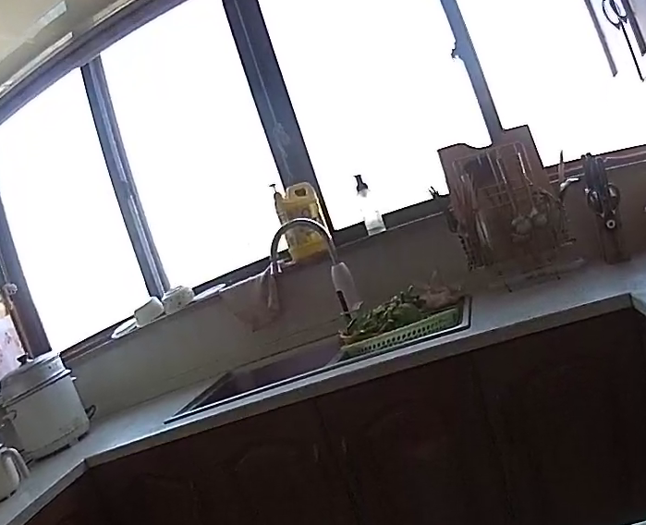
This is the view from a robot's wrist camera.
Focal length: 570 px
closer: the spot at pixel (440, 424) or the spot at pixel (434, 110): spot at pixel (440, 424)
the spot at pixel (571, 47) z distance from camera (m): 1.70
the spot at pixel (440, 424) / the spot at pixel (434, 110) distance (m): 1.10
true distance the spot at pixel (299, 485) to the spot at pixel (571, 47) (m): 1.60
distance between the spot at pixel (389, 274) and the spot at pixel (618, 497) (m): 0.91
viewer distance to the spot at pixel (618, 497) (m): 1.06
